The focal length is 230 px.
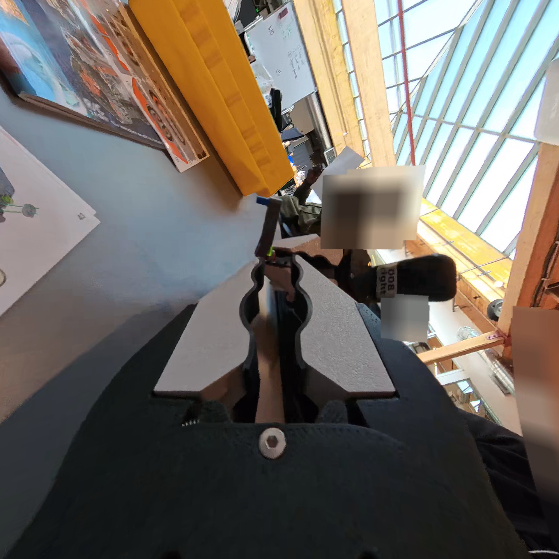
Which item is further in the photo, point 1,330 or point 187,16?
point 187,16

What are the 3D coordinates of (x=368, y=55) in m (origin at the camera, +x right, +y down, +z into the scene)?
(1.864, -4.685, 4.898)

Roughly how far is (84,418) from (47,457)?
0.54 inches

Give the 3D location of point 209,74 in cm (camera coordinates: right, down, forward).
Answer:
(-9.5, -27.8, 31.9)

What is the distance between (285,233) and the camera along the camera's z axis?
846 mm

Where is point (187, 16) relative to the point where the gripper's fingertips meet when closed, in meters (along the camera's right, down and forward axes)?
(-0.110, -0.303, 0.130)

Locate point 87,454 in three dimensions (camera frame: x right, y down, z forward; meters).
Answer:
(-0.043, 0.039, 0.052)

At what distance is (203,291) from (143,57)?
27.7 cm

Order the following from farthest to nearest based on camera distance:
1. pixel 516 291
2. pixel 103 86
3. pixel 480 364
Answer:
pixel 480 364
pixel 516 291
pixel 103 86

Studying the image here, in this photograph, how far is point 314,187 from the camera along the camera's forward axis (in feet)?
4.844

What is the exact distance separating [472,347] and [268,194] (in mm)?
5094

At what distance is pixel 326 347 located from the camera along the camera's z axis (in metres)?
0.076

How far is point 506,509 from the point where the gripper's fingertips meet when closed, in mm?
419

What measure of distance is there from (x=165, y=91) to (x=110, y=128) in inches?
6.60

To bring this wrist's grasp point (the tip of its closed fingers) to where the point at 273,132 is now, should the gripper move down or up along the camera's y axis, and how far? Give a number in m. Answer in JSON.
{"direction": "up", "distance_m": 0.213}

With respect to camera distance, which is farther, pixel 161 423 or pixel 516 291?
pixel 516 291

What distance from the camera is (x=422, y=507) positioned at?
4.1 cm

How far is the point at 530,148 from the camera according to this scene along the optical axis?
4412 mm

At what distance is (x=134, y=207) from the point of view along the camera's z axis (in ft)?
0.513

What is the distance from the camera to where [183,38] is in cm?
29.5

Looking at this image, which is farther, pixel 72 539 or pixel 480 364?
pixel 480 364

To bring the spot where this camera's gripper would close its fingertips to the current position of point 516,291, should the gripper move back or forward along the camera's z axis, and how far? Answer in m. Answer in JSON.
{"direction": "forward", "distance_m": 3.073}

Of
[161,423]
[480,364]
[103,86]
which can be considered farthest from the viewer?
[480,364]

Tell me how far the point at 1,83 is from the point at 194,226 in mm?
129

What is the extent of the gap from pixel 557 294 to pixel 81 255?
4545 mm

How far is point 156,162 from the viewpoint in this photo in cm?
20.3

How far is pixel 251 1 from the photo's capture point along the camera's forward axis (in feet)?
15.309
